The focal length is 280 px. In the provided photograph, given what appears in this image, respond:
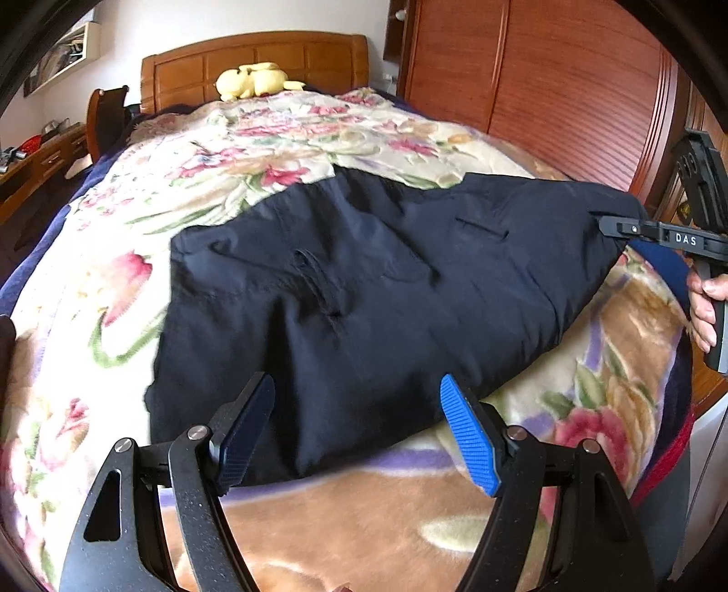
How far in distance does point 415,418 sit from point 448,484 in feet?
0.16

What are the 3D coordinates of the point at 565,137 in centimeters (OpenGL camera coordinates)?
(67.5, 54.9, -59.9)

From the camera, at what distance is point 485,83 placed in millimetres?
780

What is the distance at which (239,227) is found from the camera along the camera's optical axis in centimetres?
26.5

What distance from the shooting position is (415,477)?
14.3cm

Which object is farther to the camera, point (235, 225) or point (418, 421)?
point (235, 225)

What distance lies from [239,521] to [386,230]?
273mm

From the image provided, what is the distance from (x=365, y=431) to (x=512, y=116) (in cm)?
113.7

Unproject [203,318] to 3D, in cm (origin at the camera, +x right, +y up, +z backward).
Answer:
(-11.0, -0.8, -18.0)

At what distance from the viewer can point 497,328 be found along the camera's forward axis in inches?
7.35

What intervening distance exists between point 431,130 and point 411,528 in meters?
0.91

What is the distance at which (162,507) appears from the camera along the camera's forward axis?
0.346 ft

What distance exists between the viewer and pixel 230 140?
2.075 feet

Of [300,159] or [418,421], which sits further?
[300,159]

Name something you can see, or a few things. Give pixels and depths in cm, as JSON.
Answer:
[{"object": "bed", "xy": [274, 150], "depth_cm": 55.6}, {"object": "black trousers", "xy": [364, 291], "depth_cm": 22.6}]

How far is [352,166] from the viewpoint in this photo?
48.7cm

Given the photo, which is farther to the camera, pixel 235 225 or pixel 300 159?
pixel 300 159

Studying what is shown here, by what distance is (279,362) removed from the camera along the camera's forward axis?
17.2 centimetres
